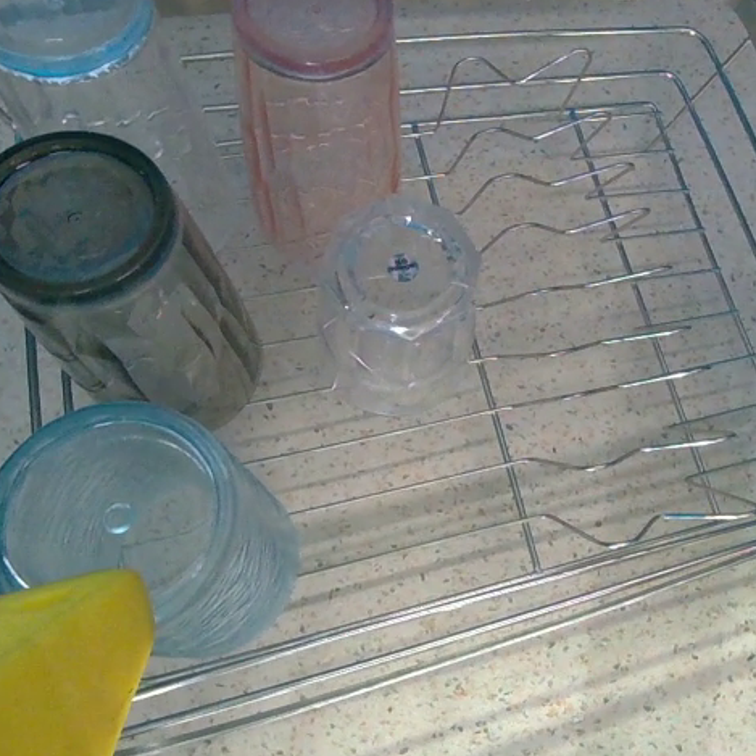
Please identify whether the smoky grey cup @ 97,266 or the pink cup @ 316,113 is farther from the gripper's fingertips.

pink cup

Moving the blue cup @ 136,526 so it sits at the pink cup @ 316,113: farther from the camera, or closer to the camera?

farther

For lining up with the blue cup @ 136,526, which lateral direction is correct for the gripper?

left

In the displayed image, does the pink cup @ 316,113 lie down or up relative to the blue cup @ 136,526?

up

